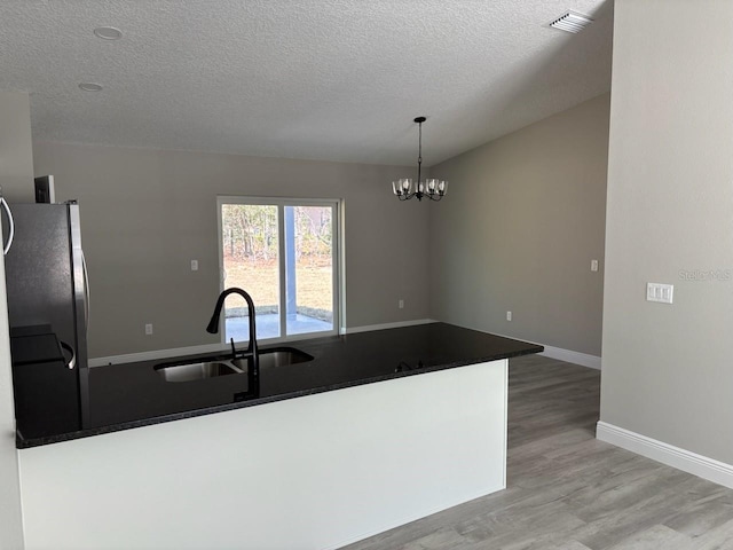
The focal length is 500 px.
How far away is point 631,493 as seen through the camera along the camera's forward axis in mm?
2715

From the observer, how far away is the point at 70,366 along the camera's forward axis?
2.60 m

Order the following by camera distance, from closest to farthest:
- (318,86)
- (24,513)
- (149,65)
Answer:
(24,513)
(149,65)
(318,86)

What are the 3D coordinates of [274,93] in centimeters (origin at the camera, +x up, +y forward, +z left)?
(150, 415, 76)

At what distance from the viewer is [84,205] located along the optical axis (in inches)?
199

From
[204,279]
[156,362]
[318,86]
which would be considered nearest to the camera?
[156,362]

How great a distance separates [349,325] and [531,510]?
454cm

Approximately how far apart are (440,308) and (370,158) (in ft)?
7.96

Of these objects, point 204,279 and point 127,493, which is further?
point 204,279

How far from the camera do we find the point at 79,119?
432 centimetres

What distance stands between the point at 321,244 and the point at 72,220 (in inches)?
156

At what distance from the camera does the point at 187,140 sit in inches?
205

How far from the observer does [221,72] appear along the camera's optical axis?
366cm

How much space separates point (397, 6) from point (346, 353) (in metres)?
2.15

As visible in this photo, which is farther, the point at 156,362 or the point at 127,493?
the point at 156,362

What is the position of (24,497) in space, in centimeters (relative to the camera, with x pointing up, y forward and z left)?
(-70, 157, 107)

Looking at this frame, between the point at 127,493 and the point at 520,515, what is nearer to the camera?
the point at 127,493

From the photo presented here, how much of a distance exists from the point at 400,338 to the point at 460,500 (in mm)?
879

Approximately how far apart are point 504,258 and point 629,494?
3.81 meters

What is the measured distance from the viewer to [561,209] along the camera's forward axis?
214 inches

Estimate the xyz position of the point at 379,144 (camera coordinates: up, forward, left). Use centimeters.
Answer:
(156, 602, -16)

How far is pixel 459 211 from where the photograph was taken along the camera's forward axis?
6895 millimetres

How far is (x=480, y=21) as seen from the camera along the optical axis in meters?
3.37
